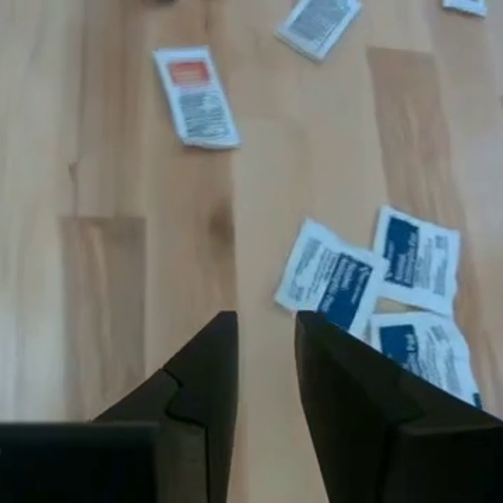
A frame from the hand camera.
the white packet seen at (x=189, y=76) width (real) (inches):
1.2
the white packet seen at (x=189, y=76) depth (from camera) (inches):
9.5
